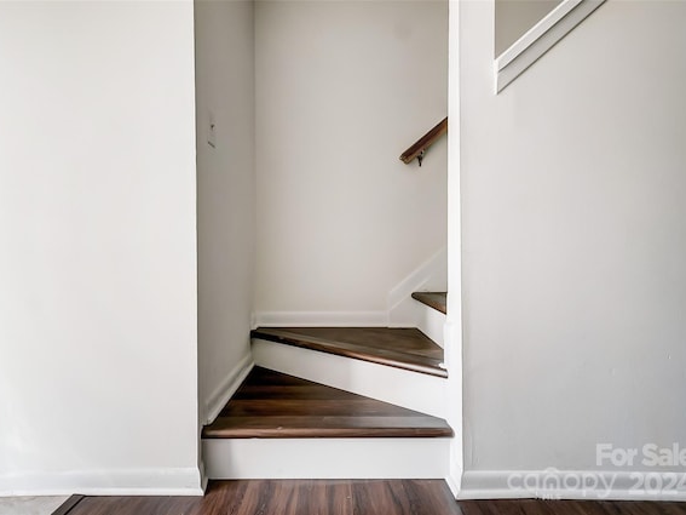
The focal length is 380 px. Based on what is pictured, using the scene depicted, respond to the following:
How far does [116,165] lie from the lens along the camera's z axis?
3.79 ft

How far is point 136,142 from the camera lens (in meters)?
1.15

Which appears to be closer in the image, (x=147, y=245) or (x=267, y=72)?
(x=147, y=245)

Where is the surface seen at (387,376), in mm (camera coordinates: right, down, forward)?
(171, 457, 1453)

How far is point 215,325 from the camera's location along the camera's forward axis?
135 centimetres

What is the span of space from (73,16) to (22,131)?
0.39 meters

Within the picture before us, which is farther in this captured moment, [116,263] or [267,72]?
[267,72]

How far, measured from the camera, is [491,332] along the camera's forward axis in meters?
1.20

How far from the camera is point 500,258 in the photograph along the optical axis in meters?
1.21

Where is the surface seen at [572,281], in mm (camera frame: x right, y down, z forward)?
(727, 76, 1209)

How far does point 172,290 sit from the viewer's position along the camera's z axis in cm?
116

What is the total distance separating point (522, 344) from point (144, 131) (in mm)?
1361

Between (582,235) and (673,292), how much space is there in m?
0.34

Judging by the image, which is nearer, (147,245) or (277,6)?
(147,245)

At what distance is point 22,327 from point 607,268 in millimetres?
1859

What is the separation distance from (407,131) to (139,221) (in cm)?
144

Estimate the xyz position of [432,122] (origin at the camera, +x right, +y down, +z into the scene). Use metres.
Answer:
(0.48, -0.73, 2.05)

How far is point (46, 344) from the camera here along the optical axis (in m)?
1.16

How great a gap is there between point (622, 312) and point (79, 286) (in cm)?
172

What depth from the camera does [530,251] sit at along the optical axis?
1.21 metres

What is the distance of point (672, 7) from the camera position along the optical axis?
1.20 meters
